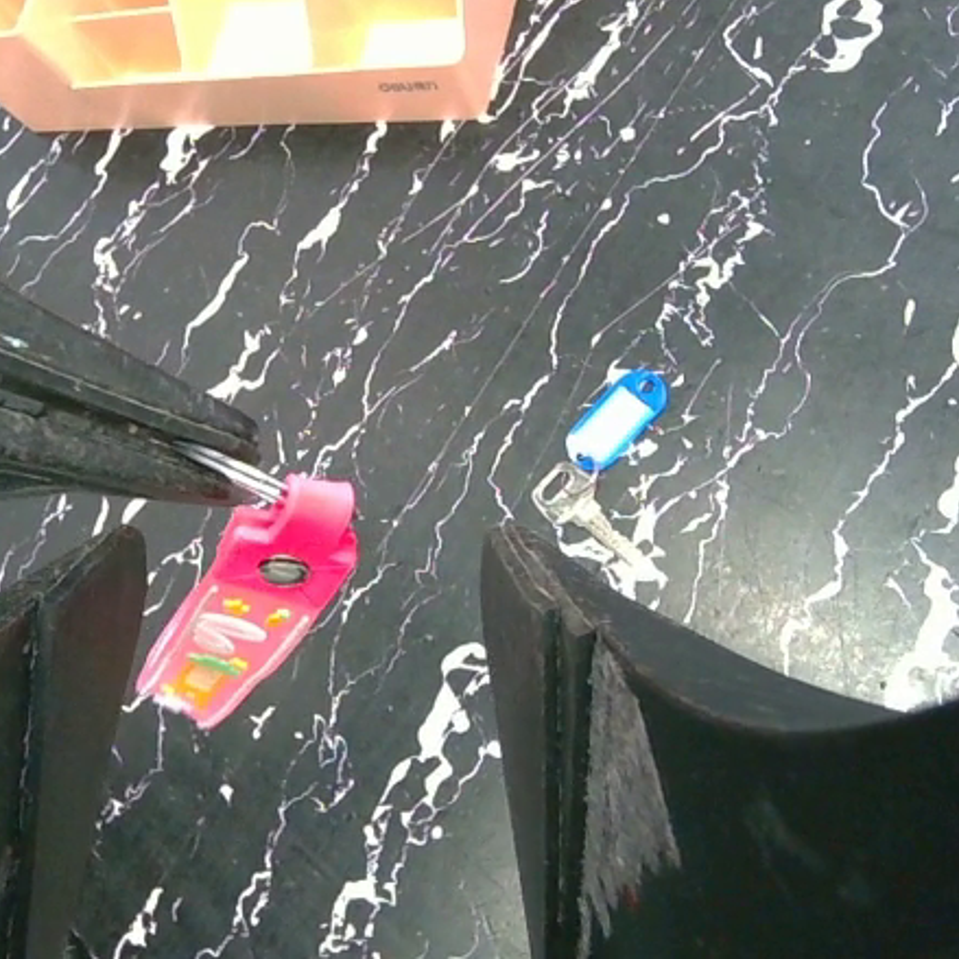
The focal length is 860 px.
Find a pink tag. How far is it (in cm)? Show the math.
Pixel: (285, 560)
Endpoints: (211, 568), (310, 628)
Size in the image = √((310 - 211)² + (628 - 568)²) = 116 px
Physical size ≈ 1.8 cm
Depth = focal length · physical size / size in the image = 860 · 1.8 / 116 = 13.3 cm
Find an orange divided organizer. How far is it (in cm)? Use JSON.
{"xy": [86, 18], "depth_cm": 48.0}
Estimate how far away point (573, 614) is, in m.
0.098
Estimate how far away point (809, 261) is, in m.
0.341
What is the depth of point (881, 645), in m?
0.294
